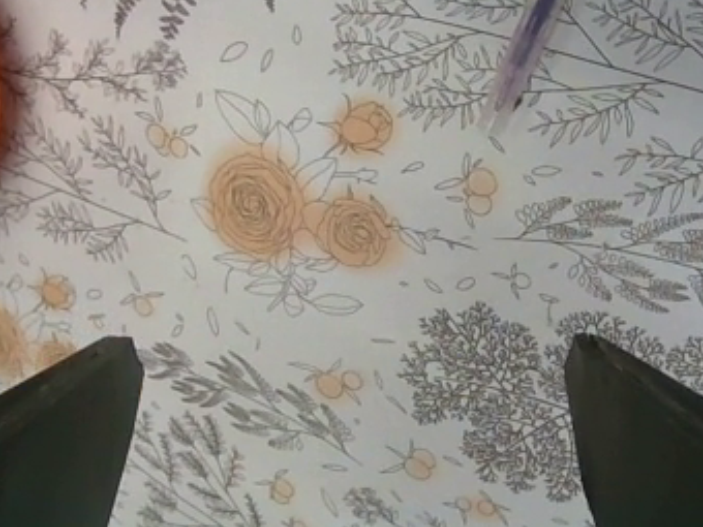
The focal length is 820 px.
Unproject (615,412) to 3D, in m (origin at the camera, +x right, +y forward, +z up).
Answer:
(0.040, 0.122, -0.022)

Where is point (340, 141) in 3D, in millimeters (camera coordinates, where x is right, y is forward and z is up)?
(-4, 287, 43)

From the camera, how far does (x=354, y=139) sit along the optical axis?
0.932 ft

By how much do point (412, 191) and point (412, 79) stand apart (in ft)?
0.126

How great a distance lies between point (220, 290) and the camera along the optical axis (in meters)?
0.330

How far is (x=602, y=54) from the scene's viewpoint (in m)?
0.243

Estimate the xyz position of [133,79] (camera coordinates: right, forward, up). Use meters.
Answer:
(-0.084, 0.311, 0.071)

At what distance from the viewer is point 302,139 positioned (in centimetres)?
29.2

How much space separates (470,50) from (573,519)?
17.6 cm

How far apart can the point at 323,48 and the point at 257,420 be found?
16.0 cm

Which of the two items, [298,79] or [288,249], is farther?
[288,249]

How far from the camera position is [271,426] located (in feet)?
1.132

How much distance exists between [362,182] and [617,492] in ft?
0.598

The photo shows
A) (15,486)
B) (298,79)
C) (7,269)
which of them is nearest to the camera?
(15,486)

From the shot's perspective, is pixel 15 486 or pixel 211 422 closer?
pixel 15 486

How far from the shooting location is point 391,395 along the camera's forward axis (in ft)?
1.036

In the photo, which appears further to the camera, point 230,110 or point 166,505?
point 166,505

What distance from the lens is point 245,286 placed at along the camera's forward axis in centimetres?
32.5

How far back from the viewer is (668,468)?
0.101 metres

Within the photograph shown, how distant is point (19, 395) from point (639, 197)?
0.200 m

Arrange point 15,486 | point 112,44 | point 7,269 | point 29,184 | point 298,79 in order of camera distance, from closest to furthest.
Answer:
point 15,486
point 298,79
point 112,44
point 29,184
point 7,269

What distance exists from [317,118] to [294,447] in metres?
0.141

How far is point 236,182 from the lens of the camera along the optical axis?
30.9 centimetres
